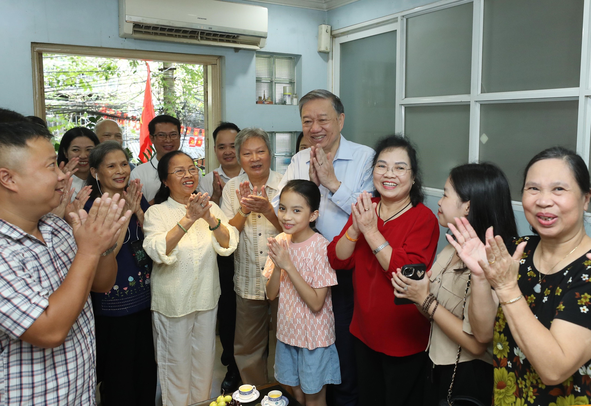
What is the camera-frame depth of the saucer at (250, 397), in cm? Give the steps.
Opposite edges: (231, 397), (259, 395)
Real size parallel to the image plane ~ 11.7 cm
Size in the image = sqrt((259 - 231)**2 + (397 - 395)**2) = 28 px
Focal length ~ 450 px
Distance = focal length * real size / size in the image = 450 * 11.7 / 28 = 188.0 cm
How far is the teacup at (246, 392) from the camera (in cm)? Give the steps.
Opposite edges: (238, 389), (255, 389)
Real size parallel to the image plane ~ 7.2 cm
Size in the image = 255 - 238 = 17 px
Distance = focal length * real size / size in the image = 450 * 7.2 / 17 = 190.6 cm
